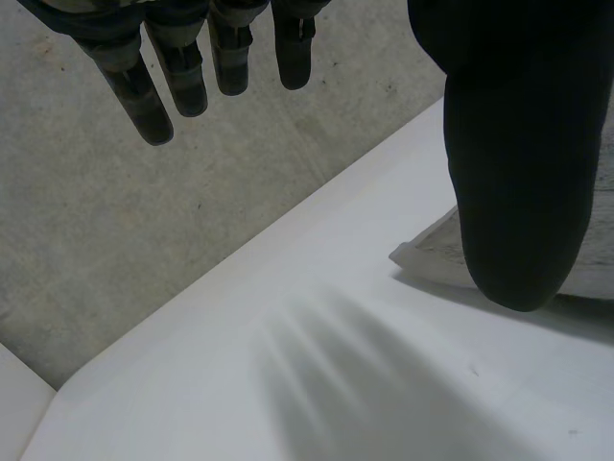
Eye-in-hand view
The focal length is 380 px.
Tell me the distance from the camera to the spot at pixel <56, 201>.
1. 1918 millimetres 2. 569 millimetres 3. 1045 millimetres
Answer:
2
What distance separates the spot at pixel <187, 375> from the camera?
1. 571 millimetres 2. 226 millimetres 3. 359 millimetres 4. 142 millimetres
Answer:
3
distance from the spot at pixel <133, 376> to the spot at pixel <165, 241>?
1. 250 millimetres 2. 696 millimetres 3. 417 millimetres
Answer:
1
